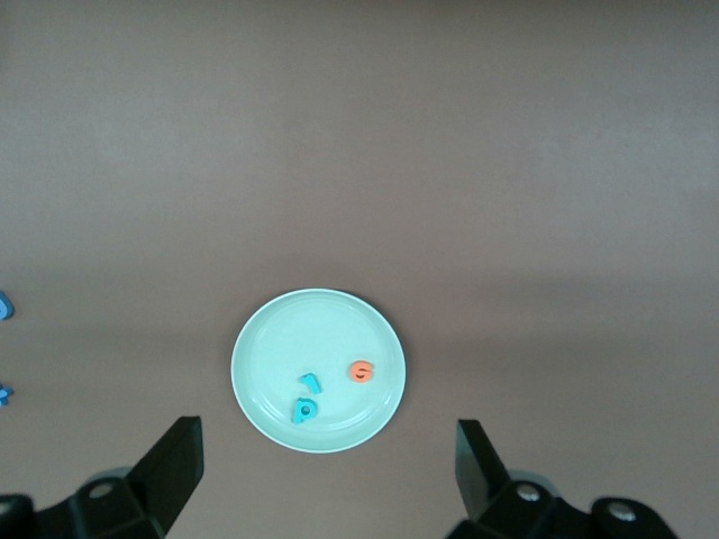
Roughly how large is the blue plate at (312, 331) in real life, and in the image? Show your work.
Real size ≈ 19.7 cm
Edges: (231, 370), (404, 370)
Size in pixels = 404 - 231 = 173 px
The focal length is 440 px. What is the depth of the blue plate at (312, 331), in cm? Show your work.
Distance = focal length * real size / size in pixels = 440 * 19.7 / 173 = 50.1 cm
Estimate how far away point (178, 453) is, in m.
0.129
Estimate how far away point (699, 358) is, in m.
0.511
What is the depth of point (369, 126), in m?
0.470
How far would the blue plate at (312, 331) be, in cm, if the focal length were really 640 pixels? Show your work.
Distance = focal length * real size / size in pixels = 640 * 19.7 / 173 = 72.9 cm
